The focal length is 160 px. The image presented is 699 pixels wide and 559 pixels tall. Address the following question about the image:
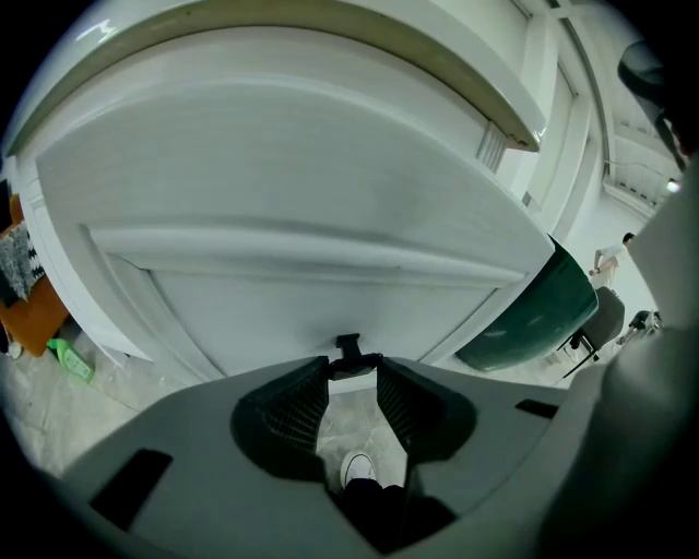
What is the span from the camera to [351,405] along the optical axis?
1.678 ft

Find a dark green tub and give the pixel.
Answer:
(546, 311)

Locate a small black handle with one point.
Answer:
[347, 351]

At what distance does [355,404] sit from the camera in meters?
0.52

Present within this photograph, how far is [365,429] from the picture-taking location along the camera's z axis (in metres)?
0.46

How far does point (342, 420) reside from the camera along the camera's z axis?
47.0 cm

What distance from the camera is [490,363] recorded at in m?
0.65
